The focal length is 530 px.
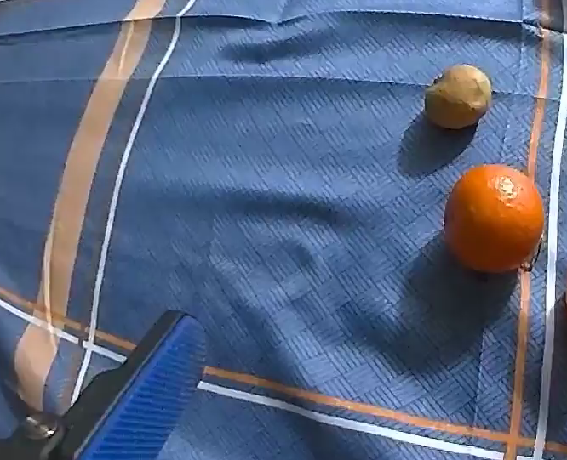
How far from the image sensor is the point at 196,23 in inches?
10.42

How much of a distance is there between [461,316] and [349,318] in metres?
0.042

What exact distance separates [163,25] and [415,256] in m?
0.192

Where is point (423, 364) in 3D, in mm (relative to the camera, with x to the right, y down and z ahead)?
(48, 49, 177)

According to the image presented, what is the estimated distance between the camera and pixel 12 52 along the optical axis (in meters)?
0.336

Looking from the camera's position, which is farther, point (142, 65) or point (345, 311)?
point (142, 65)

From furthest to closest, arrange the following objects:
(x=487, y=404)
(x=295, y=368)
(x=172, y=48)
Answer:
1. (x=172, y=48)
2. (x=295, y=368)
3. (x=487, y=404)

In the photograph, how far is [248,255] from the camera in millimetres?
216

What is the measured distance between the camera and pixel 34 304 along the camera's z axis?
256 millimetres

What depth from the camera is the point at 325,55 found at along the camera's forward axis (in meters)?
0.227

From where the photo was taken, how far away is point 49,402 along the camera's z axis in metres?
0.229

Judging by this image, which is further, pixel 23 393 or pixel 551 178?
pixel 23 393

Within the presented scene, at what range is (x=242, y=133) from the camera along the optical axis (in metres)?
0.233

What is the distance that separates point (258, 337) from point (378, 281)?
52mm

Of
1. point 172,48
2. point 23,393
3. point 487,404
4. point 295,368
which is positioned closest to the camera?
point 487,404

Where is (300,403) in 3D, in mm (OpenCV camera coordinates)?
(4, 65, 189)

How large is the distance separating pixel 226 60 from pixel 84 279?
0.128 metres

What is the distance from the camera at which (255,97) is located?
235 mm

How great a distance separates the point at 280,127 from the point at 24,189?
0.552 ft

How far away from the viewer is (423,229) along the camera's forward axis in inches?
7.46

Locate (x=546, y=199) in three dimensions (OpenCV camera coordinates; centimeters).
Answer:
(9.6, -1.0, 17.4)

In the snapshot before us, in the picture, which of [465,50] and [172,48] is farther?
[172,48]
